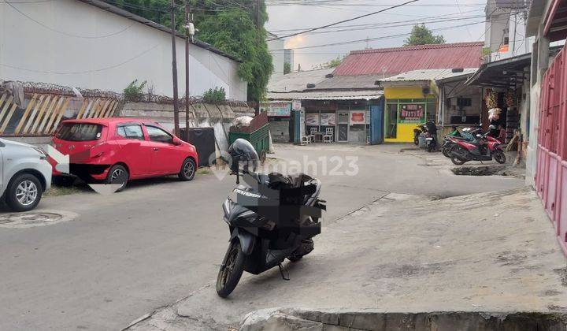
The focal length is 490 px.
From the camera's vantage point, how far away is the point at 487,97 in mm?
20484

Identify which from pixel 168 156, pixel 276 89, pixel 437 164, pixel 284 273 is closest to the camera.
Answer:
pixel 284 273

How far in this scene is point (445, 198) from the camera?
1077cm

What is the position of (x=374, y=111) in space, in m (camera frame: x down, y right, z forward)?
(-3.25, 5.48, 29.62)

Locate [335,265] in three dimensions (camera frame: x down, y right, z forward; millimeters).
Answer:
(1177, 619, 5812)

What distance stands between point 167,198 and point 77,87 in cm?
554

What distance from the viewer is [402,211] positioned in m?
9.38

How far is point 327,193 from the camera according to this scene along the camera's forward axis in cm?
1155

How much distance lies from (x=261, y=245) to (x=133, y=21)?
1318 centimetres

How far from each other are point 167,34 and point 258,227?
14.2 m

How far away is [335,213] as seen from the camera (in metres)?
9.25

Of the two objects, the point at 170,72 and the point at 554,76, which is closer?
the point at 554,76

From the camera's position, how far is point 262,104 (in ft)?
92.3

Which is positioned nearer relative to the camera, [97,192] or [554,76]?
[554,76]

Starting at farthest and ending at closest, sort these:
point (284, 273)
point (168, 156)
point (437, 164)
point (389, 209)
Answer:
point (437, 164)
point (168, 156)
point (389, 209)
point (284, 273)

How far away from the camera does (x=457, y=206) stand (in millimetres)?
9070

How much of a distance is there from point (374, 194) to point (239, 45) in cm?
1342

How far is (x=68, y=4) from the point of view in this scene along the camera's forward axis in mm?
13695

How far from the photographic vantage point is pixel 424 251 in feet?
19.3

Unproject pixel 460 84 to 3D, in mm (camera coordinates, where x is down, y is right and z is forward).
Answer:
(-3911, 8567, 23844)

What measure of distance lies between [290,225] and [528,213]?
3715 millimetres

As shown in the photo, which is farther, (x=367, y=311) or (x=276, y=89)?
(x=276, y=89)

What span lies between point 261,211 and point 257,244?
346mm
